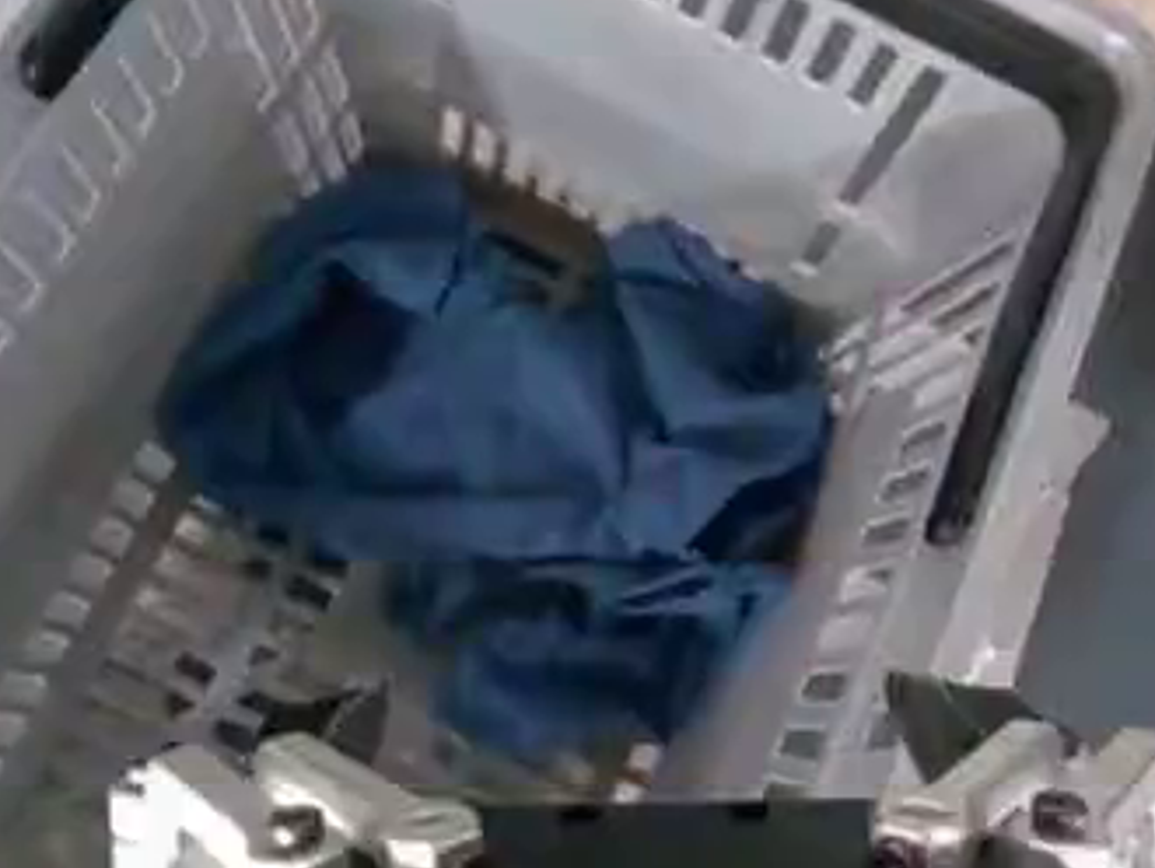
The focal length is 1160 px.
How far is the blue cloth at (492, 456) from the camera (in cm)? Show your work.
Real size ≈ 19.7 cm
Opposite edges: (389, 599), (662, 222)
Size in pixels = √((662 - 389)² + (599 - 222)²) = 465 px
Depth = focal length · real size / size in pixels = 1160 · 19.7 / 465 = 49.1 cm
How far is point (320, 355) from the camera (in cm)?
48.6
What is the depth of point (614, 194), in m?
0.506
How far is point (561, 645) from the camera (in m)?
0.466
